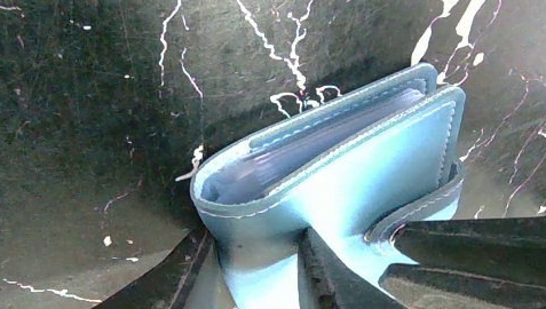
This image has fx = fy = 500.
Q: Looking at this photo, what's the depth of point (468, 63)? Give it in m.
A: 0.151
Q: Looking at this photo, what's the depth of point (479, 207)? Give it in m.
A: 0.235
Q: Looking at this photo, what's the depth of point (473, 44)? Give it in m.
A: 0.145
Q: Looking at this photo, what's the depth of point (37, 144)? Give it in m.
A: 0.101
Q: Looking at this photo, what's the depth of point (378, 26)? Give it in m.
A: 0.123
